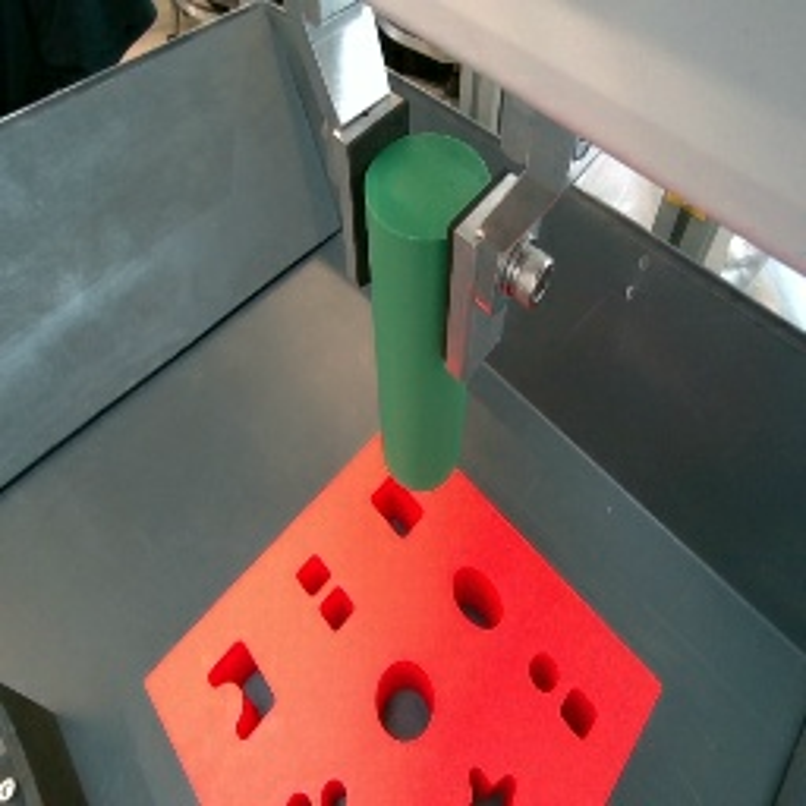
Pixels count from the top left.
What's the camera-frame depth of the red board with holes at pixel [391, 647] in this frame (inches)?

About 12.3 inches

